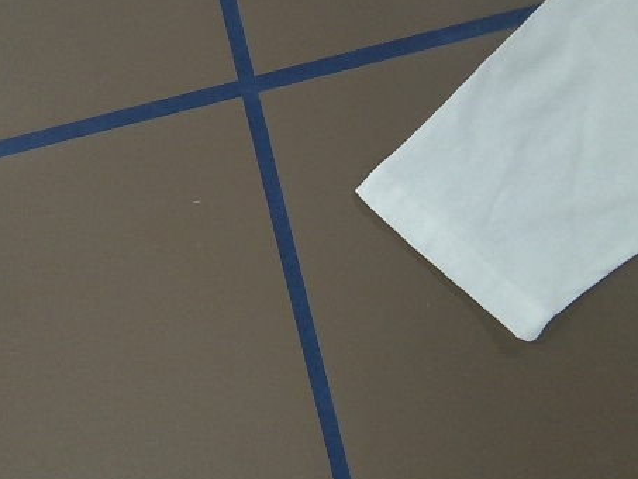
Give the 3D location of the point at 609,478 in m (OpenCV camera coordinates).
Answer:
(0.163, 0.134, 0.382)

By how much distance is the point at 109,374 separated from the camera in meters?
0.38

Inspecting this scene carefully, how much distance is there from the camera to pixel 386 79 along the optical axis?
1.260 feet

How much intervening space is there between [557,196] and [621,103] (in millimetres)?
65

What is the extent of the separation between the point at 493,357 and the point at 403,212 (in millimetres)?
97

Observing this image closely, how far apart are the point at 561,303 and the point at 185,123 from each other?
241mm

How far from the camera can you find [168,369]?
1.260 feet

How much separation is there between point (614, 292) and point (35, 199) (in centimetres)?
34.2

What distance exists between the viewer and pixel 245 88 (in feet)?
1.26

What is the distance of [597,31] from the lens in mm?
382

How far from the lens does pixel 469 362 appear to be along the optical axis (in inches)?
15.08

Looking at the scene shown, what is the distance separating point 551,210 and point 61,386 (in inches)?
11.98

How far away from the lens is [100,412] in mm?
384

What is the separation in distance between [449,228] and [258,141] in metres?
0.12

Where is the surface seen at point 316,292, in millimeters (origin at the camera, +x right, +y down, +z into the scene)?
(-2, 31, 384)

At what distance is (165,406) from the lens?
1.260ft

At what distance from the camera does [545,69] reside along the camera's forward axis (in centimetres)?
38.3

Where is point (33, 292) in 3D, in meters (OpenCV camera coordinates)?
(-0.171, 0.032, 0.385)
